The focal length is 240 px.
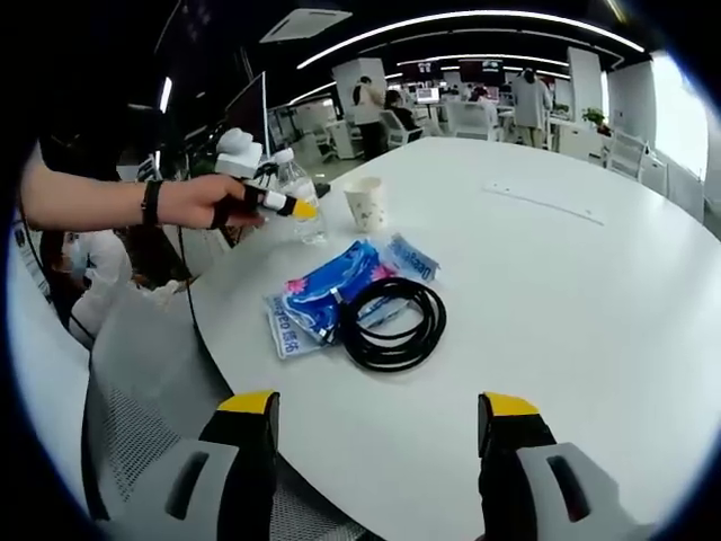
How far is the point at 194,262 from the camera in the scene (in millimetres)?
1373

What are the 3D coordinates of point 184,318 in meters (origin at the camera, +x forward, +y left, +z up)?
(0.354, 0.369, -0.071)

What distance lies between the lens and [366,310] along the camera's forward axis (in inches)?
10.41

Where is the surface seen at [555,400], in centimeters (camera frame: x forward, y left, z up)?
(14.7, -16.5, -10.7)

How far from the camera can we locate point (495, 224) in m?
0.352

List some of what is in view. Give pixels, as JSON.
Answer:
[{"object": "white bench", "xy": [585, 293]}]

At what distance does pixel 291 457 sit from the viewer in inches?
6.47

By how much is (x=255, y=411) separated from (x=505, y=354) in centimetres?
21.3

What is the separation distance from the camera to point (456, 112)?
6.862 ft

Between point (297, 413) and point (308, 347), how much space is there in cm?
7.3

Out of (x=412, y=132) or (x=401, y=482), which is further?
(x=412, y=132)

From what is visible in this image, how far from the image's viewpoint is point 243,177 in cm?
27.5

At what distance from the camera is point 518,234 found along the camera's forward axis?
0.322 meters

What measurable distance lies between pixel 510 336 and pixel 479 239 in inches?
6.81

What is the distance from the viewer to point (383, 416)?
0.184m

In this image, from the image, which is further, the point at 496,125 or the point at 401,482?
the point at 496,125

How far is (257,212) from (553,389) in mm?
427

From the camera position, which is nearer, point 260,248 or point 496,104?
point 260,248
